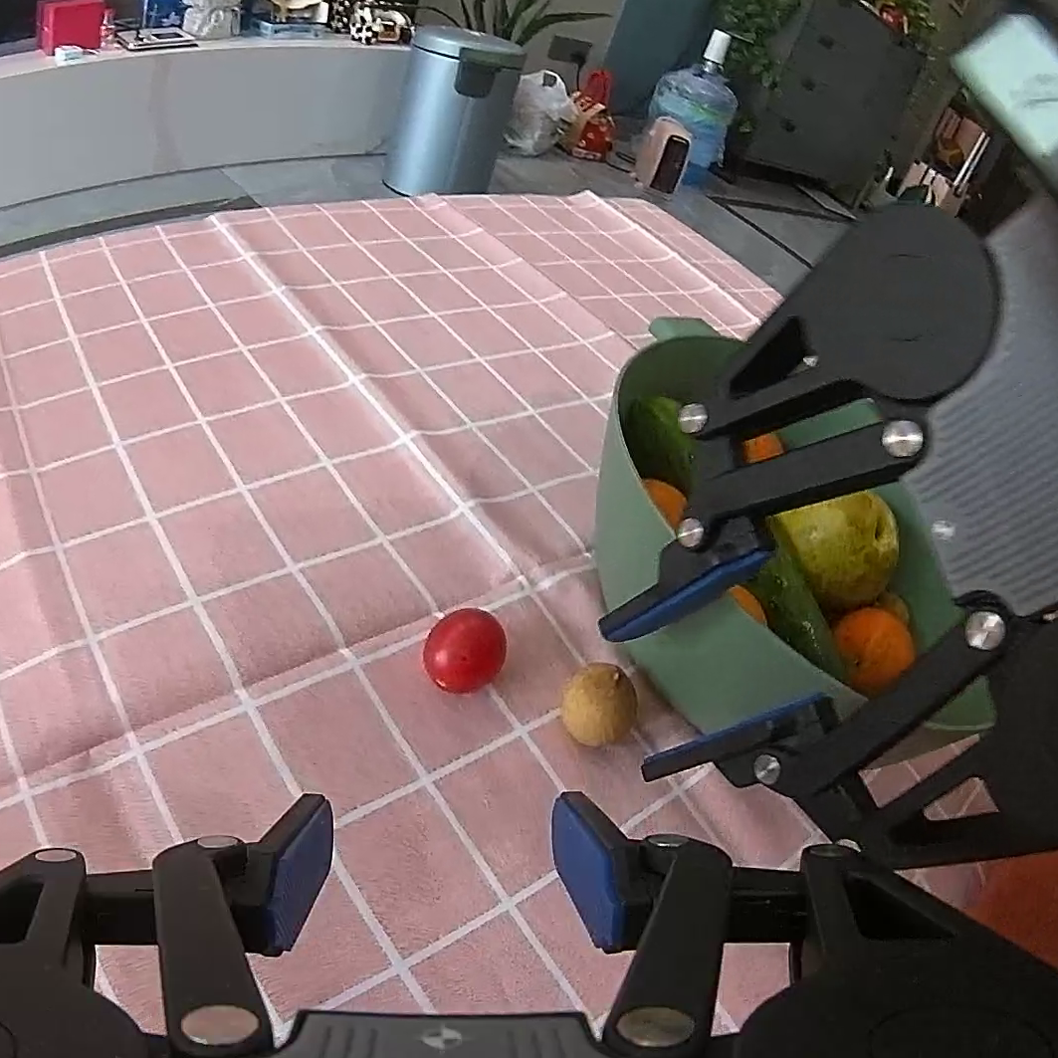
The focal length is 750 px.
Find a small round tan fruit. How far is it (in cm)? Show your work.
Location: (599, 698)
Edge pixels: (600, 663), (600, 745)
Size in the image = 745 - 663 = 82 px
Actual size ≈ 2.7 cm
Distance = focal length × actual size / size in the image = 750 × 2.7 / 82 = 24.7 cm
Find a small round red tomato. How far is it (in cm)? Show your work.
Location: (467, 644)
Edge pixels: (464, 609), (464, 693)
Size in the image = 693 - 609 = 84 px
Actual size ≈ 2.7 cm
Distance = focal length × actual size / size in the image = 750 × 2.7 / 84 = 24.1 cm
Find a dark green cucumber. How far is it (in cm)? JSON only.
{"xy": [782, 590], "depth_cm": 25.7}
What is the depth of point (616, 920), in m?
0.10
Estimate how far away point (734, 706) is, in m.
0.22
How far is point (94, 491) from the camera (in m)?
0.27
